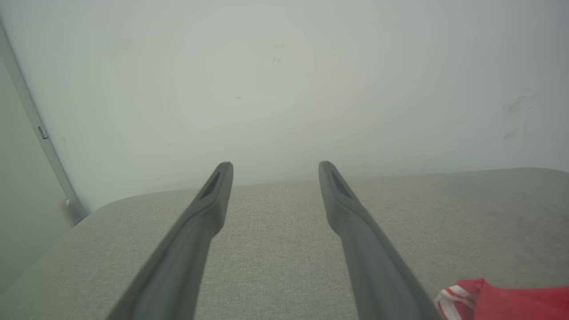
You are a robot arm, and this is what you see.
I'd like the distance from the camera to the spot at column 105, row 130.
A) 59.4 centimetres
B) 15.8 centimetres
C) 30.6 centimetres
A)
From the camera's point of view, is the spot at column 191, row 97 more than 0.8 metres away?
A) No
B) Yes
A)
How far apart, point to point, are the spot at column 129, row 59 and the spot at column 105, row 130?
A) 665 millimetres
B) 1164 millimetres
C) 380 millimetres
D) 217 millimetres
D)
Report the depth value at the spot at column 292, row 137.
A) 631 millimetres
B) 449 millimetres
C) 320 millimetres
A)
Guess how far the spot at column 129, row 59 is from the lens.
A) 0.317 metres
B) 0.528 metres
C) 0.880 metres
B)
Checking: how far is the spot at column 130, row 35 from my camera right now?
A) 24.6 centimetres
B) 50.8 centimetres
B)
